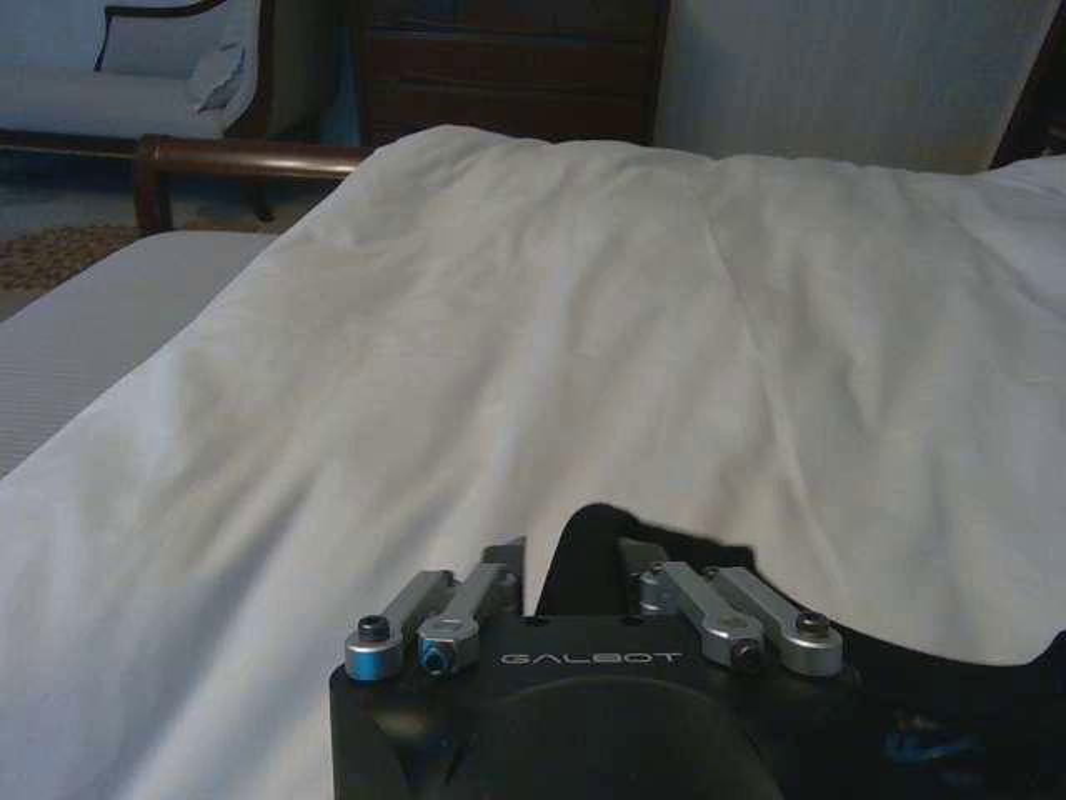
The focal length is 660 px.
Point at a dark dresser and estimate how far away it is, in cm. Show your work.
Pixel: (557, 70)
Opposite edges: (355, 73), (658, 73)
Apparent span = 658 − 355 = 303 px
Physical span ≈ 113.1 cm
Distance from the camera = focal length × physical span ÷ apparent span = 660 × 113.1 ÷ 303 = 246.4 cm
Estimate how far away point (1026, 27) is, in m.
2.620
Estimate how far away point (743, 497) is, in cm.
39.5
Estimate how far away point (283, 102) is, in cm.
241.6
